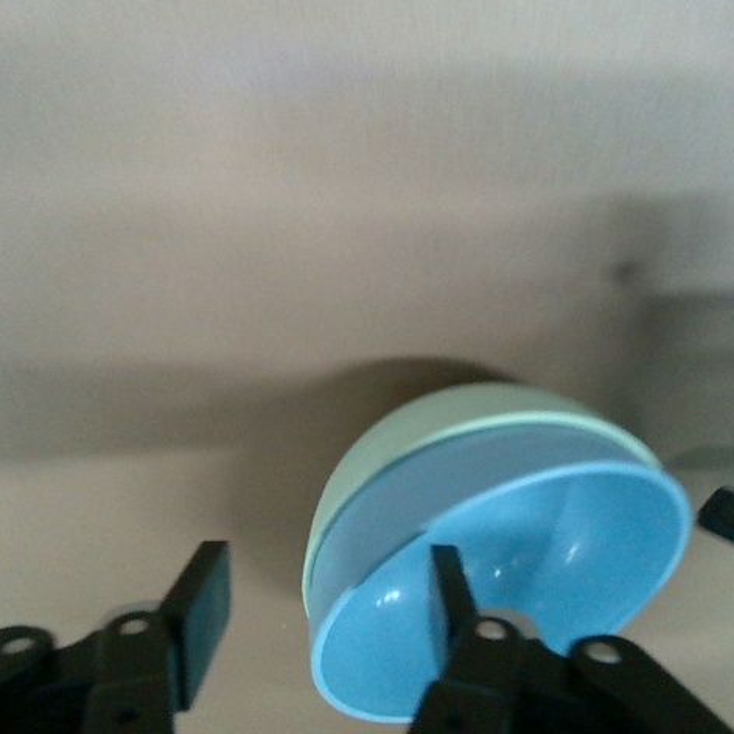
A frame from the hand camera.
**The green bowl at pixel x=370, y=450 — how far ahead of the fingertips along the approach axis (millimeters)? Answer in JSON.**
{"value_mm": 36}

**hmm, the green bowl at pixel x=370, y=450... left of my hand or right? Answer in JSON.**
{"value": "right"}

